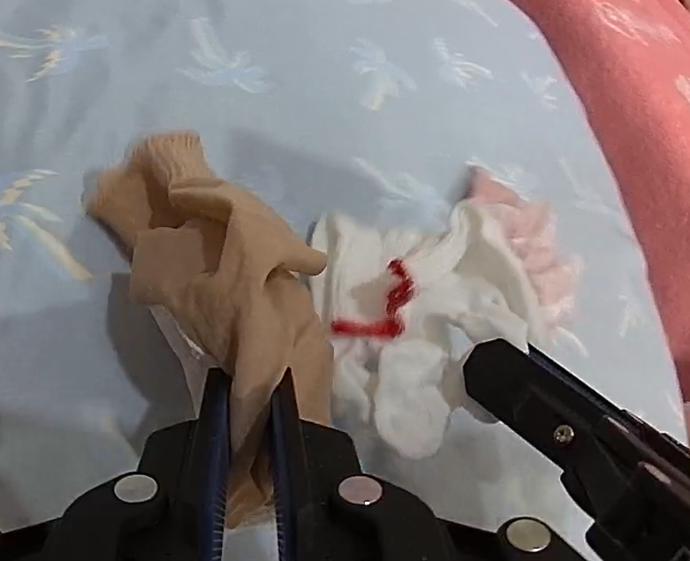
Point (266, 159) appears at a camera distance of 22.1 centimetres.
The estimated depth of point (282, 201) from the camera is 21.7 centimetres.
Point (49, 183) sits 16.9 centimetres from the camera.
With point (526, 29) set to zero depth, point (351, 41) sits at -14.2 centimetres.
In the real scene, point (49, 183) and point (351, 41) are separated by 18.6 centimetres, point to point.
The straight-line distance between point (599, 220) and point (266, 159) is 24.6 centimetres.
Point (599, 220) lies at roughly 34.7 centimetres from the camera.
